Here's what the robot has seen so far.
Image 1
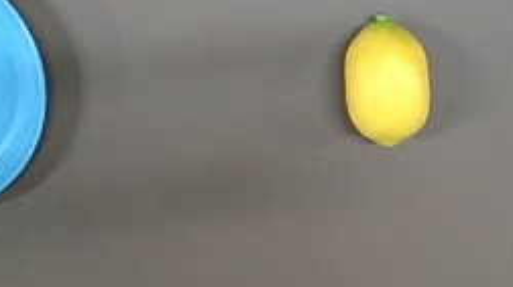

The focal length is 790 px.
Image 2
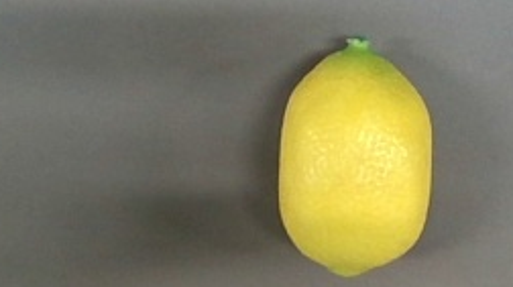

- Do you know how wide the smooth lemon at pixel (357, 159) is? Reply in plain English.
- About 5.9 cm.
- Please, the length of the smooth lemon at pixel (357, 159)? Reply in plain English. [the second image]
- 9.6 cm end to end.
